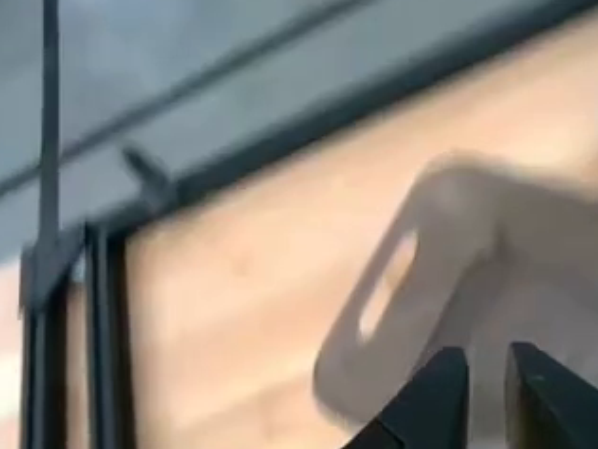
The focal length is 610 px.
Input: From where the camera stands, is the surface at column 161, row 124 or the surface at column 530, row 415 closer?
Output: the surface at column 530, row 415
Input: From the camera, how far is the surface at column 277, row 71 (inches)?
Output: ~77.6 inches
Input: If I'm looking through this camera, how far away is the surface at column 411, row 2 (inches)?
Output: ~72.2 inches
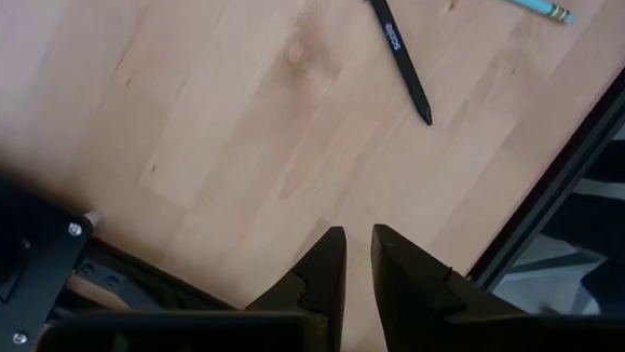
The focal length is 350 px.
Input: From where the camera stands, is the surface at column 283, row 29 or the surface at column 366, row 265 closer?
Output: the surface at column 283, row 29
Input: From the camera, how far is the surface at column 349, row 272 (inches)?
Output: ~12.0 inches
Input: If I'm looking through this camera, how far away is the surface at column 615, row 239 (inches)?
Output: ~29.8 inches
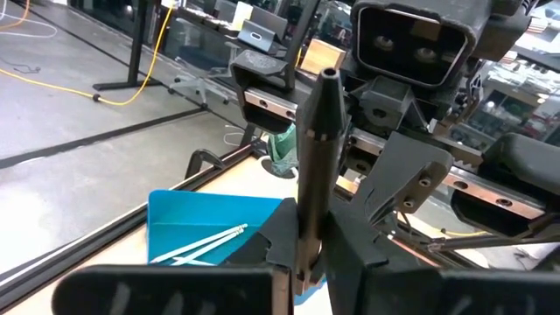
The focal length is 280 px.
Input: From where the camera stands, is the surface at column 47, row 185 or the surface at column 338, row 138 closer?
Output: the surface at column 338, row 138
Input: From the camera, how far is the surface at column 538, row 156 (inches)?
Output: ~4.8 inches
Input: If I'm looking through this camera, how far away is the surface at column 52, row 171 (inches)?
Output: ~60.9 inches
